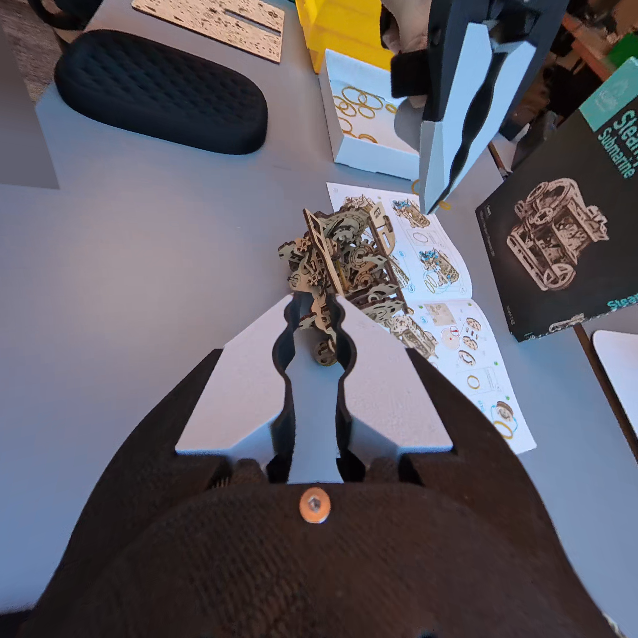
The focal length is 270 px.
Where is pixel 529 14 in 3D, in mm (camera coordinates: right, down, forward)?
(114, -164, 145)

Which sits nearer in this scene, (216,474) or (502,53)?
(216,474)

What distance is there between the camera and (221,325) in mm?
201

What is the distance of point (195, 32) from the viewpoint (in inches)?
13.52

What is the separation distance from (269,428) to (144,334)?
15.7 centimetres

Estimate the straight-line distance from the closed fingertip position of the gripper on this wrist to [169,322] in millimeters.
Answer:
112

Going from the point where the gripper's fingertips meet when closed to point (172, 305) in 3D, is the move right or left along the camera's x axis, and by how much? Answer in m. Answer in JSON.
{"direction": "left", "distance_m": 0.105}

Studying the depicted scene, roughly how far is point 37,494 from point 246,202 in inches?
9.69

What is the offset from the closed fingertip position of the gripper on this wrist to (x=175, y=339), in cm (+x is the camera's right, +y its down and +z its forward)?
(-9.9, 2.7, 3.4)

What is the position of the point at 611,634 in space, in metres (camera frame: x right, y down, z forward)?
(0.043, 0.047, 0.040)

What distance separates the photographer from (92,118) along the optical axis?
9.47 inches

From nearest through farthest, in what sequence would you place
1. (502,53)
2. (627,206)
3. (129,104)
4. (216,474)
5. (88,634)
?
1. (88,634)
2. (216,474)
3. (502,53)
4. (627,206)
5. (129,104)

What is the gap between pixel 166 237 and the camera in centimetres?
21.6

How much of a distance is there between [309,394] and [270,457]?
12.7 centimetres

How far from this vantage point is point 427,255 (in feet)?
0.966

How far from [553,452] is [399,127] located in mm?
311

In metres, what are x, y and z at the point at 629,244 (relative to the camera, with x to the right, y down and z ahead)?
(0.241, -0.058, 0.208)

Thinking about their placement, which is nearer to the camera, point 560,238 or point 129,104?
point 129,104

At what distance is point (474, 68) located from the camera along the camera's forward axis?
0.148 meters

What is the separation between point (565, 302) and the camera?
24.6 cm

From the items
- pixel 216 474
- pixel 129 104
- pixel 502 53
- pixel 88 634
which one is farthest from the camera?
pixel 129 104

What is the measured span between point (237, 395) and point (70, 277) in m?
0.187

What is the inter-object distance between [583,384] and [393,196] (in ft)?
0.991

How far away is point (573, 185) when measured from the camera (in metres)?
0.253

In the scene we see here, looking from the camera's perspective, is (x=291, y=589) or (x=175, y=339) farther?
(x=175, y=339)

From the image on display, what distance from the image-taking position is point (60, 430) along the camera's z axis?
0.149 meters

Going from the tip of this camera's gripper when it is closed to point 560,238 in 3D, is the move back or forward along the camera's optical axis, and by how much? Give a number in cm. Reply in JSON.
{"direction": "forward", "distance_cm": 10.5}
